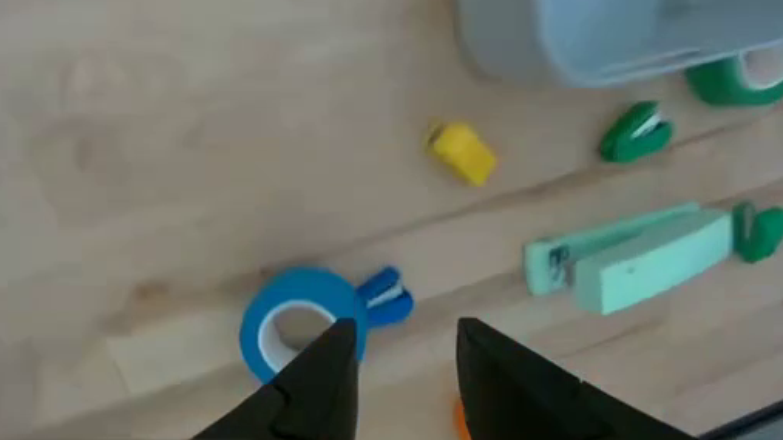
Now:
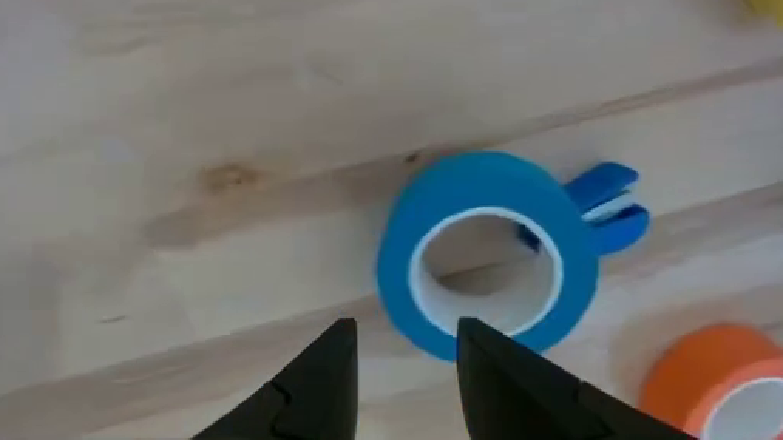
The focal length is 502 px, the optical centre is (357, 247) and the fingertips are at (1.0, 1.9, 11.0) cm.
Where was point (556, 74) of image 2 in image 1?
[345, 218]
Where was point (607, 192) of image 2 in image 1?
[381, 286]
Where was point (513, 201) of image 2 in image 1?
[319, 296]
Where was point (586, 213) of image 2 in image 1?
[370, 301]
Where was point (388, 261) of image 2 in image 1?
[241, 336]
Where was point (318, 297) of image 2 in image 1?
[208, 363]
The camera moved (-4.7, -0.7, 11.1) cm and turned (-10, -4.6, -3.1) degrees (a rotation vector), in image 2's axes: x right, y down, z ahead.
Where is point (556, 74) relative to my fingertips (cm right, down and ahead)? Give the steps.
In image 1: (345, 218)
Lens distortion: small
With the camera's turn undone = (345, 218) rotated by (10, 4.6, 3.1) degrees = (390, 129)
Disparity in x = 390 - 556 = -166 px
Pixels from centre = 390 - 357 = 33 px
Depth = (focal length * move right - pixels from centre * move ahead) / disparity = (502 * (-4.7) - 33 * 11.1) / (-166) = (-2359.4 - 366.3) / (-166) = -2725.7 / (-166) = 16.4 cm
Right of the camera = (x - centre x) * depth / focal length = (556 - 357) * 16.4 / 502 = 6.5 cm
Down from the camera = (y - centre y) * depth / focal length = (74 - 247) * 16.4 / 502 = -5.7 cm
Offset = (right, down, depth) - fingertips = (6.5, -5.7, 16.4) - (1.0, 1.9, 11.0) = (5.5, -7.6, 5.4) cm
Between the fingers? no
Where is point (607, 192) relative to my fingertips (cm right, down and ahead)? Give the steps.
In image 1: (381, 286)
Lens distortion: small
With the camera's turn undone = (381, 286) rotated by (10, 4.6, 3.1) degrees = (422, 200)
Disparity in x = 422 - 607 = -185 px
Pixels from centre = 422 - 357 = 65 px
Depth = (focal length * move right - pixels from centre * move ahead) / disparity = (502 * (-4.7) - 65 * 11.1) / (-185) = (-2359.4 - 721.5) / (-185) = -3080.9 / (-185) = 16.7 cm
Right of the camera = (x - centre x) * depth / focal length = (607 - 357) * 16.7 / 502 = 8.3 cm
Down from the camera = (y - centre y) * depth / focal length = (192 - 247) * 16.7 / 502 = -1.8 cm
Offset = (right, down, depth) - fingertips = (8.3, -1.8, 16.7) - (1.0, 1.9, 11.0) = (7.3, -3.7, 5.7) cm
Between the fingers? no
